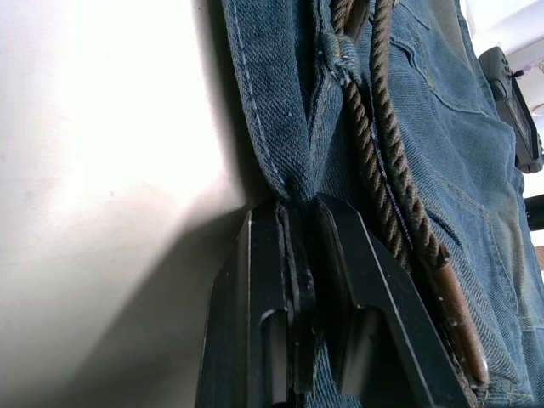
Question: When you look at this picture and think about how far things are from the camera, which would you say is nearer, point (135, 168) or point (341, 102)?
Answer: I'd say point (135, 168).

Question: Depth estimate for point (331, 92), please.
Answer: Close to 0.097 m.

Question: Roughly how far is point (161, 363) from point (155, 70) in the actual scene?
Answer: About 0.070 m, straight-line.

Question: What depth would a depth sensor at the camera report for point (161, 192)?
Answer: 0.081 m from the camera.

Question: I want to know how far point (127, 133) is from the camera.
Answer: Estimated at 0.077 m.

